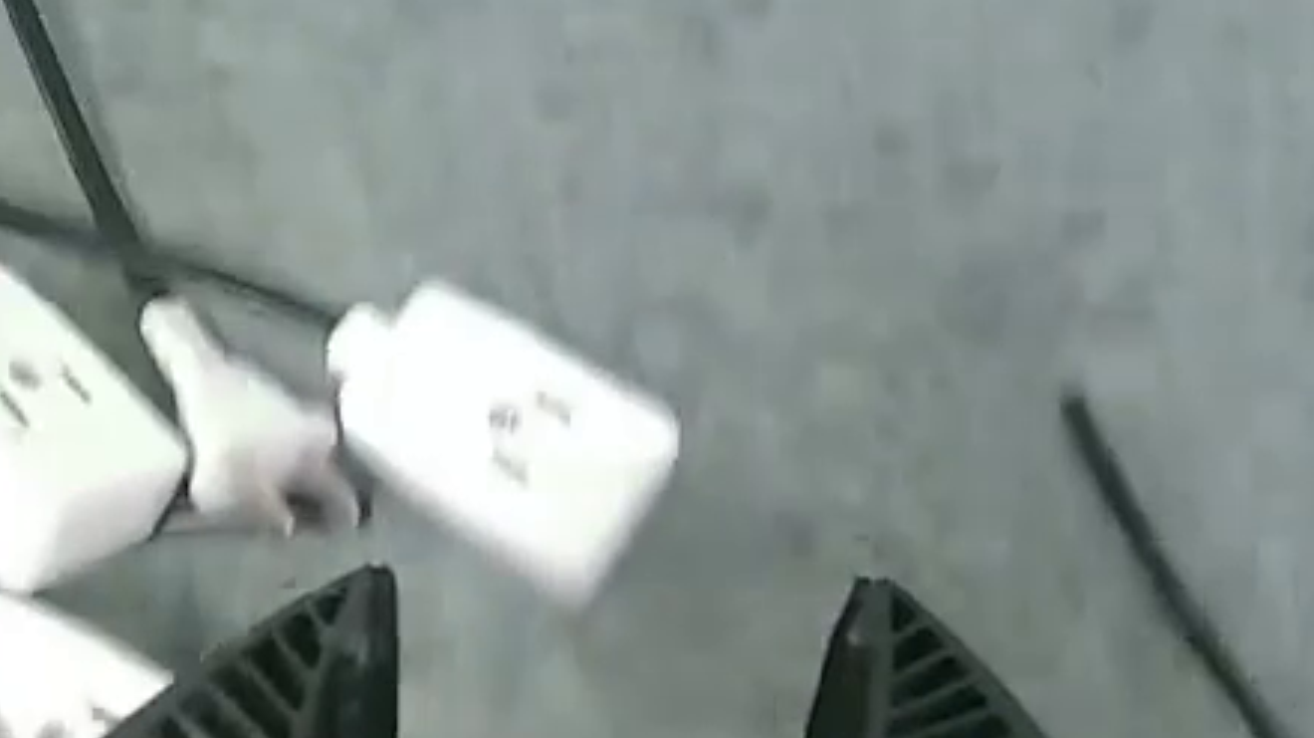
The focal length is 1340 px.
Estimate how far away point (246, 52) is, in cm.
26.3
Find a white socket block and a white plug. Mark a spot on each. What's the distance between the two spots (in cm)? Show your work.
White socket block: pixel (52, 470), depth ≈ 19.8 cm
White plug: pixel (530, 449), depth ≈ 20.9 cm
Gap in the image plane ≈ 7.0 cm
Depth gap = 20.9 − 19.8 = 1.1 cm
Straight-line distance = √(gap in the image plane² + depth gap²) = √(7.0² + 1.1²) = 7.1 cm
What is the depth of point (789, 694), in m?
0.218
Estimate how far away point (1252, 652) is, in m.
0.222
